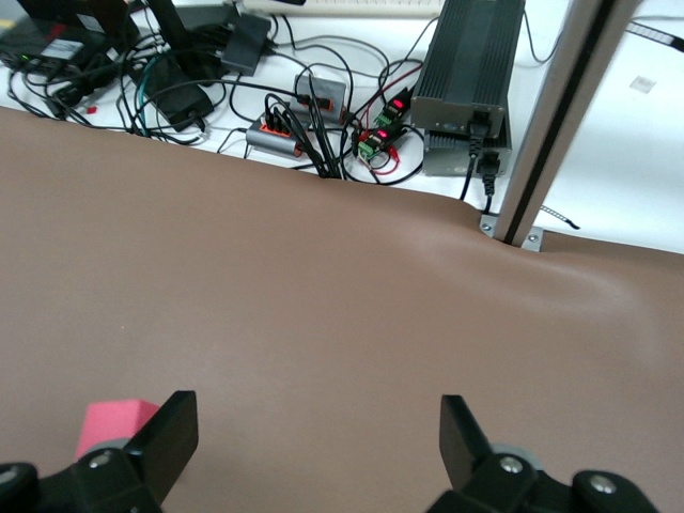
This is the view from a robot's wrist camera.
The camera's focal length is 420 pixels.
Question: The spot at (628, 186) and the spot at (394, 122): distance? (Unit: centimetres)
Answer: 35.0 centimetres

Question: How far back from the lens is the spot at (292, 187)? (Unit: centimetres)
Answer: 63.3 centimetres

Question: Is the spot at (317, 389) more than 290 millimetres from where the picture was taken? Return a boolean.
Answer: true

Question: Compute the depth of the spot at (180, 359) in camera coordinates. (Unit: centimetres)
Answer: 51.9 centimetres

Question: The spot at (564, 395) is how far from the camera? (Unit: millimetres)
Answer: 443 millimetres

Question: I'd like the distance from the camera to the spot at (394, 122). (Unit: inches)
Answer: 26.1 inches

